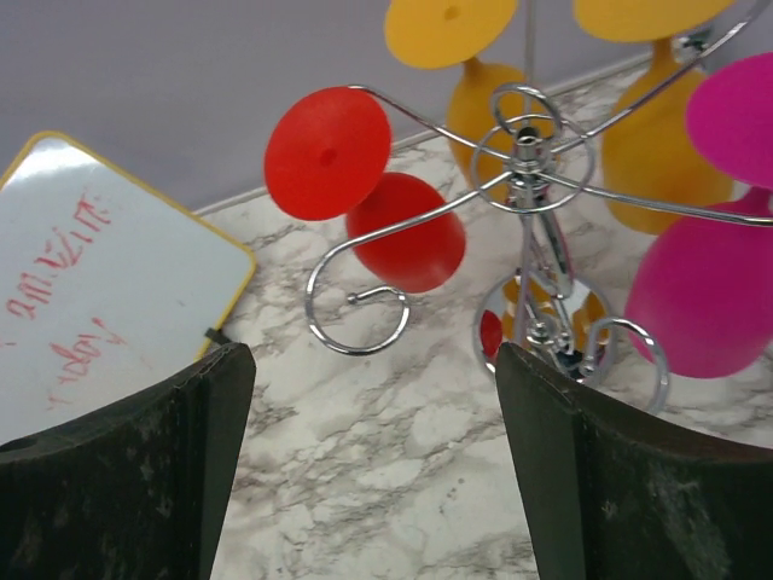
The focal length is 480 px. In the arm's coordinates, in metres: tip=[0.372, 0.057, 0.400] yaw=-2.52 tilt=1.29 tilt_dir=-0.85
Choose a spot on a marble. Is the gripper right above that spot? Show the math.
Marble: pixel (375, 474)
Where the gripper would land: (501, 451)
Gap right in the picture ≈ -0.138 m
Gap up in the picture ≈ -0.019 m
Picture right, in the arm's axes = (cos(yaw), sin(yaw)) = (cos(-2.52), sin(-2.52)) = (-0.813, -0.582)
Picture up, in the arm's axes = (-sin(yaw), cos(yaw)) = (0.582, -0.813)
Move = gap right × picture right + gap up × picture up = -0.138 × (-0.813, -0.582) + (-0.019) × (0.582, -0.813) = (0.101, 0.096) m
Goal = tip + move = (0.372, 0.057) + (0.101, 0.096) = (0.473, 0.153) m
Distance to move = √(0.101² + 0.096²) = 0.139 m
Lined up (within 0.02 m)? 0.139 ≥ 0.02, so no
